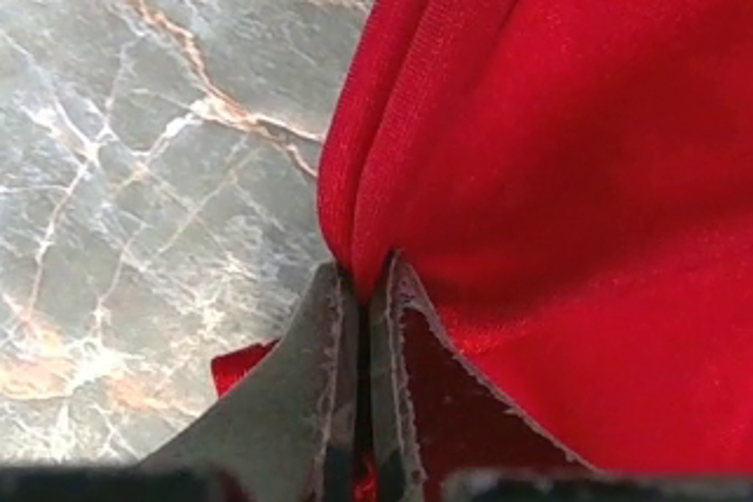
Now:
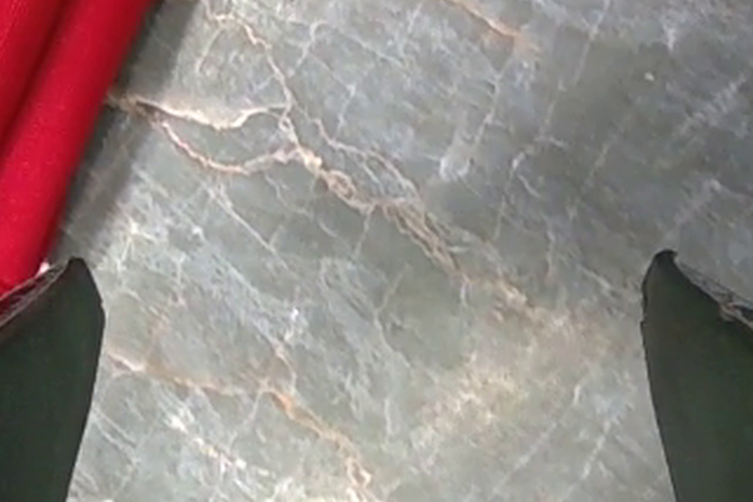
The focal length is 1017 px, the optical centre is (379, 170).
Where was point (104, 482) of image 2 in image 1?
out of view
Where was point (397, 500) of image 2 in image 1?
out of view
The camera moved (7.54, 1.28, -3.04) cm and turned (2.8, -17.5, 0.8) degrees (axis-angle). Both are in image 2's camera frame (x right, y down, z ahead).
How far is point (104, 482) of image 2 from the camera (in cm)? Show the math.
In image 1: out of view, so can't triangulate
Depth: about 21.7 cm
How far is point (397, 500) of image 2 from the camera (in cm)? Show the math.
In image 1: out of view, so can't triangulate
Depth: about 19.4 cm
